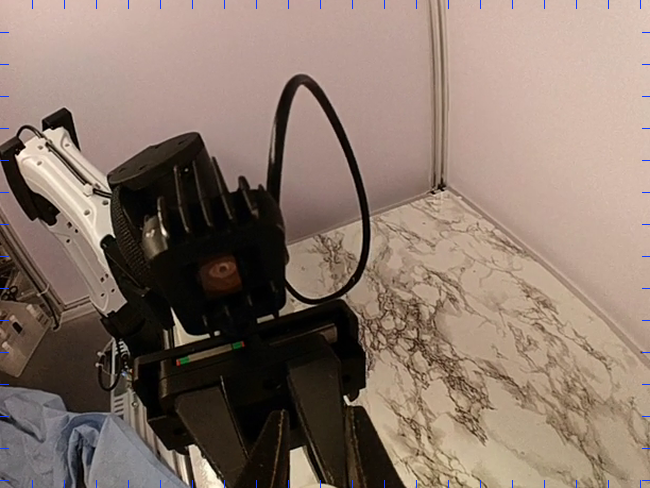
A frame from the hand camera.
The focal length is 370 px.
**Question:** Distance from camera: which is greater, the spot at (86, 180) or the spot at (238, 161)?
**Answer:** The spot at (238, 161)

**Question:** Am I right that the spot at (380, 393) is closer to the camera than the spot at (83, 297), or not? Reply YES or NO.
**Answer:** YES

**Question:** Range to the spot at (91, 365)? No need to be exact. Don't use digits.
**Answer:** Fifty-nine centimetres

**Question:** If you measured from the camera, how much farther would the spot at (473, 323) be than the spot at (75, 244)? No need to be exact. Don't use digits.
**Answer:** Eighteen centimetres

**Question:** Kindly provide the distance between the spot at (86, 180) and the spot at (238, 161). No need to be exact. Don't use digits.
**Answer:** Forty-five centimetres

